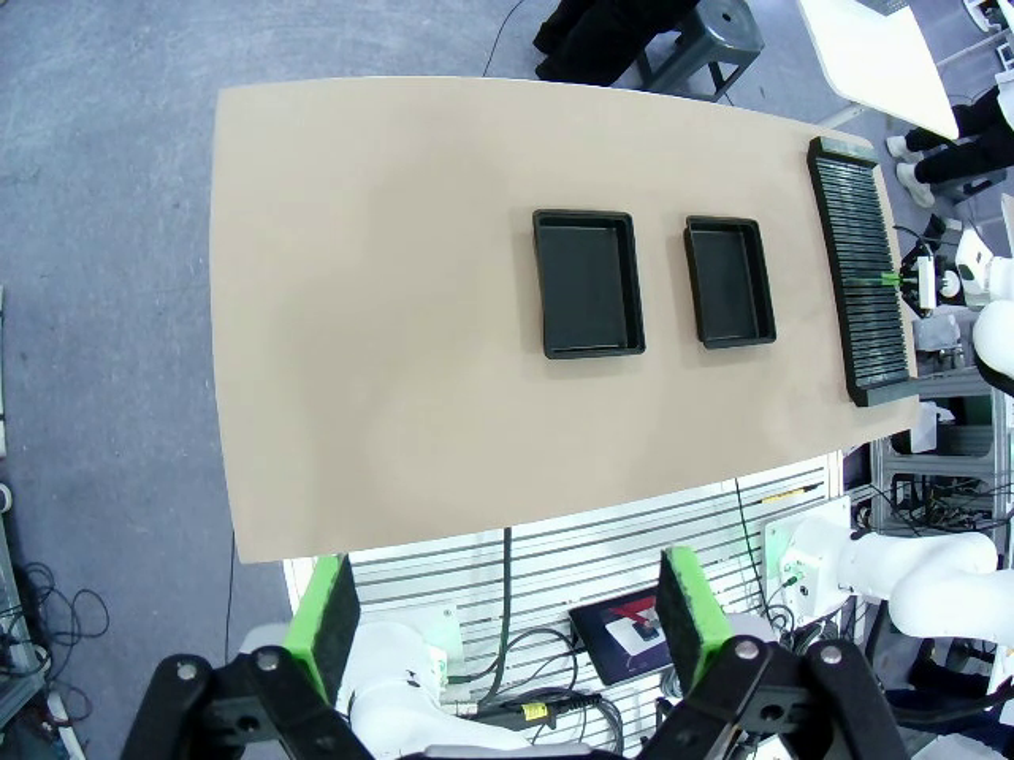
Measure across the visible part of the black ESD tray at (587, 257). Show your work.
Physical size ≈ 18.9 cm
Edge pixels: (582, 210), (595, 355)
Apparent size = √((595 − 582)² + (355 − 210)²) = 146 px
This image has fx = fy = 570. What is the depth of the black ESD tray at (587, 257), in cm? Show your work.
Distance from the camera = focal length × physical size ÷ apparent size = 570 × 18.9 ÷ 146 = 73.8 cm
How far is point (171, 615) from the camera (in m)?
1.319
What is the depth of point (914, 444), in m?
1.763
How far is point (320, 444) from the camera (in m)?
0.634
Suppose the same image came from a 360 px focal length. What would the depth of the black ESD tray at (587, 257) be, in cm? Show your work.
Distance from the camera = focal length × physical size ÷ apparent size = 360 × 18.9 ÷ 146 = 46.6 cm
